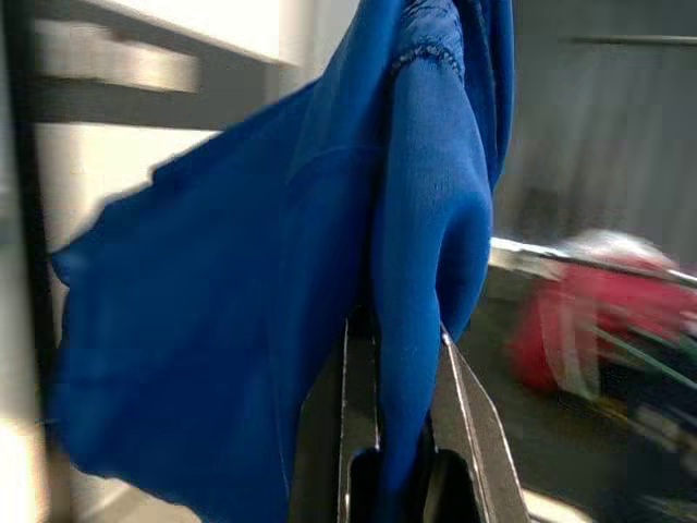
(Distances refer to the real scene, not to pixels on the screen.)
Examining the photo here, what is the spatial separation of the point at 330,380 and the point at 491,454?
27mm

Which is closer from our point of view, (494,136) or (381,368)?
(381,368)

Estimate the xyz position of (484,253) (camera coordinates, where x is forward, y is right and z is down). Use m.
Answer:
(0.093, 0.027, -0.001)

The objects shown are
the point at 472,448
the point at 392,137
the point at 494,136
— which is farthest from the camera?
the point at 494,136

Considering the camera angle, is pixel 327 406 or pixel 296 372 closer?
pixel 327 406

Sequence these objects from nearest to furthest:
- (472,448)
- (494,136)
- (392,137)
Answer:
(472,448)
(392,137)
(494,136)

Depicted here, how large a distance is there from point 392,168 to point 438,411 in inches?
1.79

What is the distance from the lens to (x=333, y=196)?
0.10m

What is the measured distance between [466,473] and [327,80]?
9.8 centimetres

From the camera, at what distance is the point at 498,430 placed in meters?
0.07

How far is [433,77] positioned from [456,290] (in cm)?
4.6

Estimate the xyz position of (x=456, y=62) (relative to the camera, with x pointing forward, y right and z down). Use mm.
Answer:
(101, 24, -45)

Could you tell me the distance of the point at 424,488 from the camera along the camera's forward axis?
65 mm

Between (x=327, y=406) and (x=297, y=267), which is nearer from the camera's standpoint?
(x=327, y=406)

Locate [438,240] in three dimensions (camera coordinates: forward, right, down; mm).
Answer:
(77, 15, -3)

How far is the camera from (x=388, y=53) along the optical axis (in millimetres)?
106

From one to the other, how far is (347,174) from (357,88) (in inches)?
0.83

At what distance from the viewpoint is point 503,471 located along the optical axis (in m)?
0.06

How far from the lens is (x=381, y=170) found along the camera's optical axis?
98mm

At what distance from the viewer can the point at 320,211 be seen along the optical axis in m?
0.10

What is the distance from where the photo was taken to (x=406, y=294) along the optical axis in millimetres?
72

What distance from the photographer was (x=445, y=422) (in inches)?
2.62
